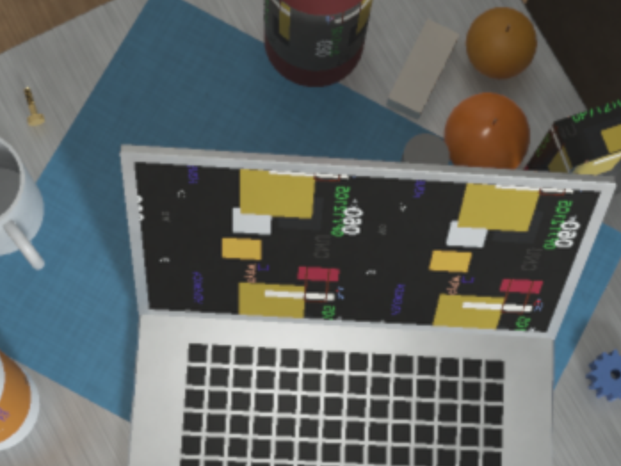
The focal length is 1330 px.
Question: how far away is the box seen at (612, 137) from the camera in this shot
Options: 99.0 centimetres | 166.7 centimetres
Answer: 99.0 centimetres

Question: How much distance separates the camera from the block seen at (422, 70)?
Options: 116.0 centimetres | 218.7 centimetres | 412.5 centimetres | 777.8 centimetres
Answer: 116.0 centimetres

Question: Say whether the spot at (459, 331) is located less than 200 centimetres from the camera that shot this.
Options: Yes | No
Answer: Yes

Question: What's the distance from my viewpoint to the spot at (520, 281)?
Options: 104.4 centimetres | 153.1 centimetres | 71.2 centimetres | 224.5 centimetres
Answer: 104.4 centimetres

